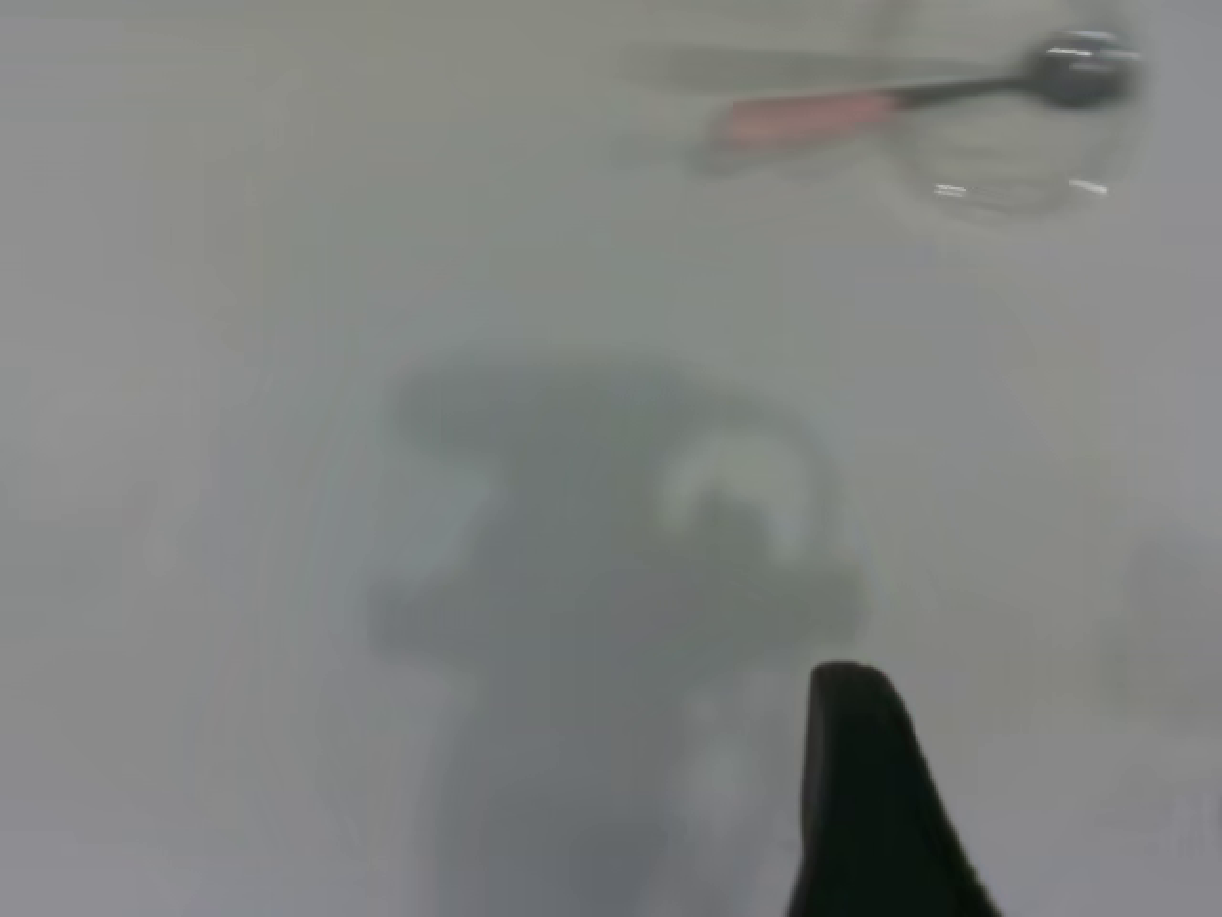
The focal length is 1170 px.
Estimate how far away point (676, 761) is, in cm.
39.5
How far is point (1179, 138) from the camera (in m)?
0.390
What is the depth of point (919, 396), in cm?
39.2
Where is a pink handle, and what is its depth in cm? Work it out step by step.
Location: (760, 123)
Edges: (718, 127), (891, 113)
Span in pixels = sqrt((891 - 718)^2 + (127 - 113)^2) = 174 px
Actual span: about 5.7 cm
Depth = focal length * actual span / span in pixels = 1170 * 5.7 / 174 = 38.3 cm
